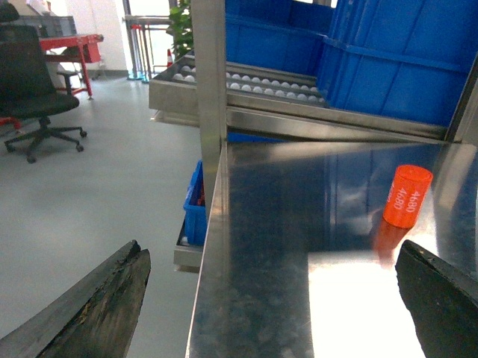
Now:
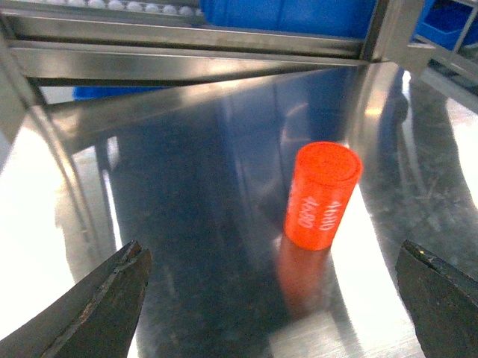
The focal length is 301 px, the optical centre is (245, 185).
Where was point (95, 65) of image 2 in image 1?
[264, 123]
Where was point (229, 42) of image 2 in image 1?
[347, 119]
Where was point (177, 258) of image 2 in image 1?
[321, 217]
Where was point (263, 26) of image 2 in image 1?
[370, 111]
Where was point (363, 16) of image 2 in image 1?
[448, 111]
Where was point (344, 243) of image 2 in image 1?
[420, 229]
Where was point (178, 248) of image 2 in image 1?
[320, 213]
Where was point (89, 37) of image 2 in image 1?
[264, 108]
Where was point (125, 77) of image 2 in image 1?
[278, 132]
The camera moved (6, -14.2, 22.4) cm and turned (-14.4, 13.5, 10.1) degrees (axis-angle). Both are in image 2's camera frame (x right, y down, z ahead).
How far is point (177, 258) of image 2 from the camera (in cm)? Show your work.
Same point in image 1: (321, 217)
Lens distortion: small
Corrected for the turn = (321, 217) rotated by (14.4, -13.5, -10.1) degrees = (247, 134)
Shift in y = 134 - 258 = -124 px
Pixels from centre = 134 - 185 = -51 px
Depth = (focal length * move down - pixels from centre * move ahead) / shift = (301 * (-14.2) - (-51) * 22.4) / (-124) = (-4274.2 - (-1142.4)) / (-124) = -3131.8 / (-124) = 25.3 cm
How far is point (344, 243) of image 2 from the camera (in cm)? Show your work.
Same point in image 1: (420, 229)
Lens distortion: small
Corrected for the turn = (420, 229) rotated by (14.4, -13.5, -10.1) degrees = (334, 130)
Shift in y = 130 - 243 = -113 px
Pixels from centre = 130 - 185 = -55 px
Depth = (focal length * move down - pixels from centre * move ahead) / shift = (301 * (-14.2) - (-55) * 22.4) / (-113) = (-4274.2 - (-1232)) / (-113) = -3042.2 / (-113) = 26.9 cm
